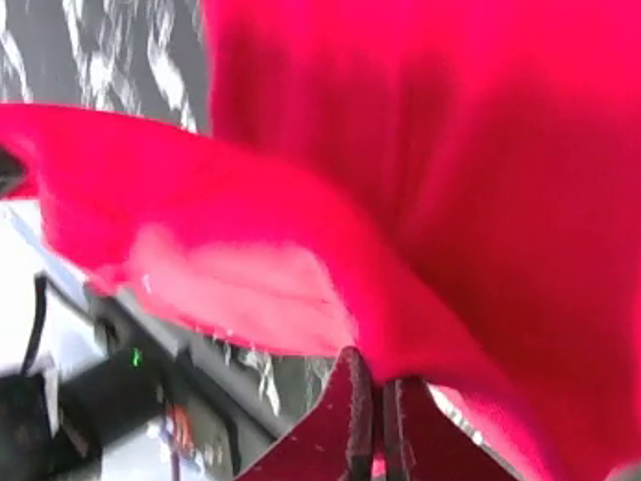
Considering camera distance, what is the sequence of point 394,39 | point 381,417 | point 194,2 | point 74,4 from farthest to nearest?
1. point 74,4
2. point 194,2
3. point 394,39
4. point 381,417

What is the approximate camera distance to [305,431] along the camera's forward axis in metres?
0.10

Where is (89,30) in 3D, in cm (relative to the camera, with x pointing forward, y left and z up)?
(40.2, 12.2, 11.2)

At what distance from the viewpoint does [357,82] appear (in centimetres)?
22.2

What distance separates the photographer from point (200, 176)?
221mm

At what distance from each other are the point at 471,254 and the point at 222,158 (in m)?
0.08

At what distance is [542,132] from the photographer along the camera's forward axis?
0.18 m

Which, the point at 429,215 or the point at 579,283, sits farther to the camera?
the point at 429,215

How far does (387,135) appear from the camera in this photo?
0.22 m

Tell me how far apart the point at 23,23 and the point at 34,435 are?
0.26 meters

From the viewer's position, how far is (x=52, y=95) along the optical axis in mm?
493

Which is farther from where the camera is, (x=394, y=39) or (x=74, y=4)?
(x=74, y=4)

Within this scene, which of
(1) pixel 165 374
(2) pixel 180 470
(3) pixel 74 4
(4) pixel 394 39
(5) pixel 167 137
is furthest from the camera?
(2) pixel 180 470

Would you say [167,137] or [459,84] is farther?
[167,137]

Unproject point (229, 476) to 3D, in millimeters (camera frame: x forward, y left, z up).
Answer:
(515, 64, -167)

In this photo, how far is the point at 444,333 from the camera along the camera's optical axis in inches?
5.57

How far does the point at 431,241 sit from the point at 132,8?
0.22 m

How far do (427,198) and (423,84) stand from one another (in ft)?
0.11

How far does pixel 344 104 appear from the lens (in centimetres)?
22.9

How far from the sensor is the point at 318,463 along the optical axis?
8.6 centimetres

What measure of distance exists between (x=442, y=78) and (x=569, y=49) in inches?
1.56

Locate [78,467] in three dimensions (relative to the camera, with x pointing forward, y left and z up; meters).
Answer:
(0.493, 0.161, -0.151)

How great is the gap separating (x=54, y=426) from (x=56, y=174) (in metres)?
0.30
